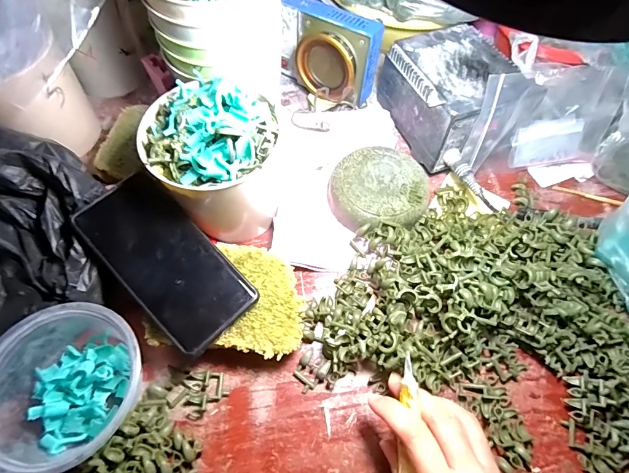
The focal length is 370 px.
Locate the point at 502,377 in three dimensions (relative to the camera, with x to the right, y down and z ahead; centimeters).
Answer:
(16.8, 12.5, 32.5)

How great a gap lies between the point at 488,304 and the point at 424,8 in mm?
337

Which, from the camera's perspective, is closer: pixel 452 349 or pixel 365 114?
pixel 452 349

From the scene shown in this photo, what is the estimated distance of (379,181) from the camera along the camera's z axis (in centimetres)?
38.5

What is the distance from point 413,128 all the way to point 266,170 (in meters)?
0.18

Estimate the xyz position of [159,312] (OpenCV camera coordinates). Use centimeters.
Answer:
(-12.6, 6.2, 29.7)

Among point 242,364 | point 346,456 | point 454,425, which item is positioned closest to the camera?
point 454,425

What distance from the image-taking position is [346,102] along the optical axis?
45.6cm

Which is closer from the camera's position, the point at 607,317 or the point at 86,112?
the point at 607,317

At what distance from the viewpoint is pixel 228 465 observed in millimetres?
297

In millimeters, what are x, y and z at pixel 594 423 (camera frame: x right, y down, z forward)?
(235, 157, 306)

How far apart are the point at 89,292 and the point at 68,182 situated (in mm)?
97

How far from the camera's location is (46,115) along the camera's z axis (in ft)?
1.21

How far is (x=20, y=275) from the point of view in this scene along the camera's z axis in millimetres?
332

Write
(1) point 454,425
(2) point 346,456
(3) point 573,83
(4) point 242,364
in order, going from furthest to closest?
1. (3) point 573,83
2. (4) point 242,364
3. (2) point 346,456
4. (1) point 454,425

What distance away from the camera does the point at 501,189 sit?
1.401ft

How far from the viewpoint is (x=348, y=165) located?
0.40 metres

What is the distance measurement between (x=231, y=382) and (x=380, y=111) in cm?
36.6

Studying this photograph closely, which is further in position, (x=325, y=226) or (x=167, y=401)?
(x=325, y=226)

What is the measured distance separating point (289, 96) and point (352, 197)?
0.20 metres

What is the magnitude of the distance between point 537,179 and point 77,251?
490 millimetres

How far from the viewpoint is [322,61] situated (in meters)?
0.44

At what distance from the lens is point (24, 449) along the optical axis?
26.4 centimetres
